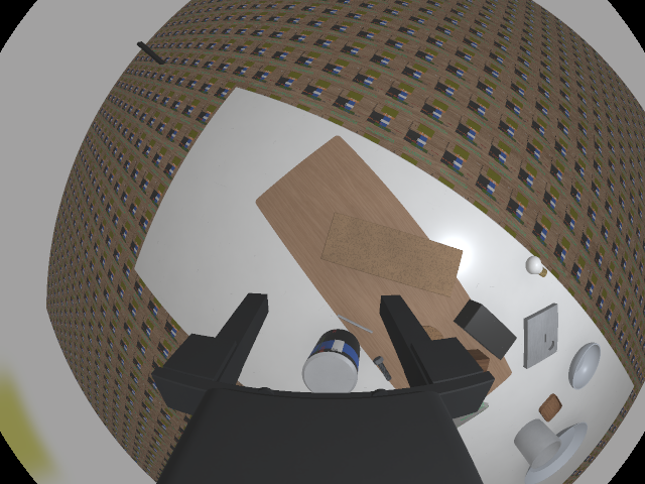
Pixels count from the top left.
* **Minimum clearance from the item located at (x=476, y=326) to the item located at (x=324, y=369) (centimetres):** 16.7
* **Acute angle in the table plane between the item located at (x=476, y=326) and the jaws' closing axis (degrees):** 38
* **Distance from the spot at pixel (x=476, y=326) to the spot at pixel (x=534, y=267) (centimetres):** 16.2
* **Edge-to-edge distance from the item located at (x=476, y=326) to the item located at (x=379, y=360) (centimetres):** 13.6
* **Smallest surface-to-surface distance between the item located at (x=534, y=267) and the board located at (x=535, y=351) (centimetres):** 6.9
